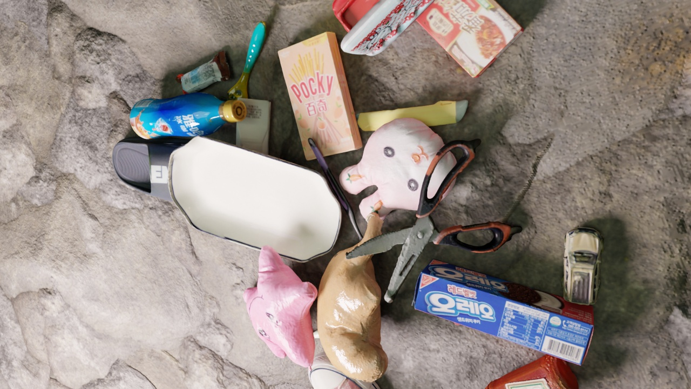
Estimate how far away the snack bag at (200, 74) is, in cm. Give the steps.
Edge pixels: (182, 88), (228, 62)
True size ≈ 8.1 cm
Size in pixels = √((228 − 182)² + (88 − 62)²) = 53 px
Focal length ≈ 500 px
Depth = focal length × true size / size in pixels = 500 × 8.1 / 53 = 76.4 cm
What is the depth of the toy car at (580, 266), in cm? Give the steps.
Edge pixels: (585, 227), (579, 304)
True size ≈ 8.9 cm
Size in pixels = √((585 − 579)² + (304 − 227)²) = 77 px
Depth = focal length × true size / size in pixels = 500 × 8.9 / 77 = 57.8 cm
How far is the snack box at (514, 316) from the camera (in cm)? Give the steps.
Edge pixels: (416, 281), (591, 338)
True size ≈ 22.8 cm
Size in pixels = √((591 − 416)² + (338 − 281)²) = 184 px
Depth = focal length × true size / size in pixels = 500 × 22.8 / 184 = 62.0 cm
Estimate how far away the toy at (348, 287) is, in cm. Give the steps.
Edge pixels: (369, 215), (374, 381)
True size ≈ 22.5 cm
Size in pixels = √((374 − 369)² + (381 − 215)²) = 166 px
Depth = focal length × true size / size in pixels = 500 × 22.5 / 166 = 67.8 cm
